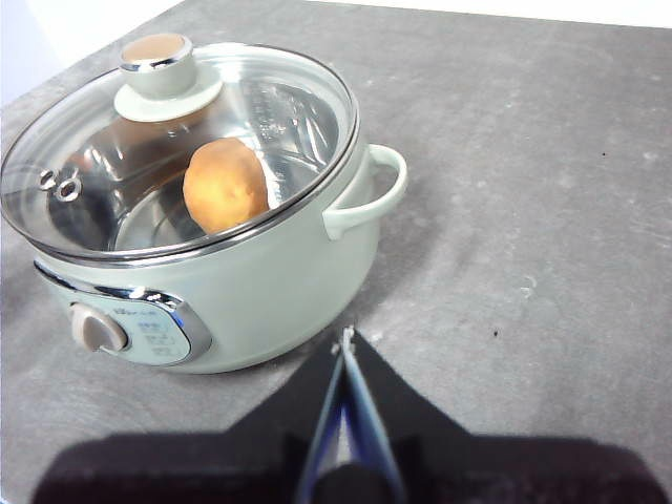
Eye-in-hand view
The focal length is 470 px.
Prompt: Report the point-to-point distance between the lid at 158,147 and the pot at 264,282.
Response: The distance is about 197 millimeters.

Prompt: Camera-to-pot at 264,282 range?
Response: Roughly 280 millimeters from the viewpoint.

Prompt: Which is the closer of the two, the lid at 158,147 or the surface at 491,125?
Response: I'd say the lid at 158,147.

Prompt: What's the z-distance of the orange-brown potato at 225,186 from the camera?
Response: Close to 344 millimeters.

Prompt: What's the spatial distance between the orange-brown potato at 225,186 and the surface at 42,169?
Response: I'd say 130 millimeters.

